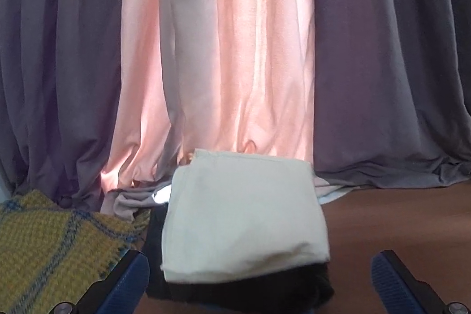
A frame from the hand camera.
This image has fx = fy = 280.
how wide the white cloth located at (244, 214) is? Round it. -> 0.21 m
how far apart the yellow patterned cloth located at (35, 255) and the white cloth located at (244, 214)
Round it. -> 0.51 m
